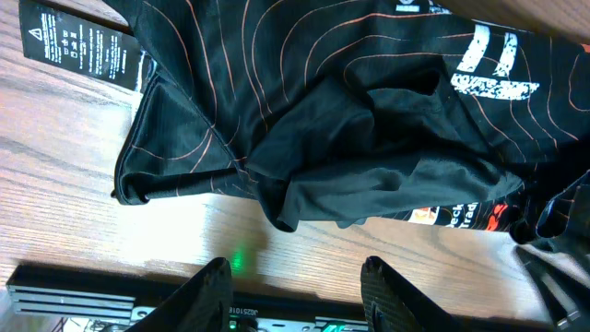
- What depth does the camera see the black rail @ [83, 290] at (cm)? Number only.
= 28.0
- nearer the camera? the point at [485, 74] or the point at [470, 296]
= point at [485, 74]
- How far away from the viewer does the point at [181, 282] sit (cm)? Number only.
= 31.5
- When you look at this photo, can you tell me which of the two, the point at [4, 195] or the point at [481, 209], is positioned farther away from the camera that took it?
= point at [481, 209]
- Would you say the point at [442, 221] is behind the point at [59, 41], depth-wise, from the camera's view? Reply YES or NO.
= YES
